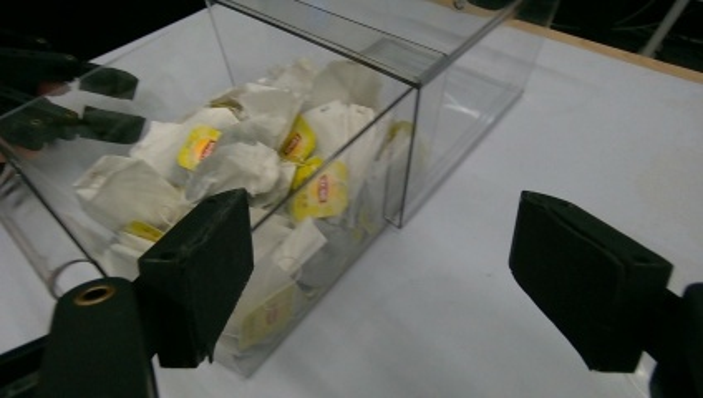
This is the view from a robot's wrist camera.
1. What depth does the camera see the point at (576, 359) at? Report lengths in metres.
0.183 m
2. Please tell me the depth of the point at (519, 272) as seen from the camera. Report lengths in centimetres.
9.4 cm
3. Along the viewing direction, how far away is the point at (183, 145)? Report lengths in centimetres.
19.9 cm
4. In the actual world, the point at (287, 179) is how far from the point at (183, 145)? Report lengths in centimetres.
6.5 cm
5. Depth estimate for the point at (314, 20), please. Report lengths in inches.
7.6 in
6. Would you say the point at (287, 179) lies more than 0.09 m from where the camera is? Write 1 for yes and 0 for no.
1
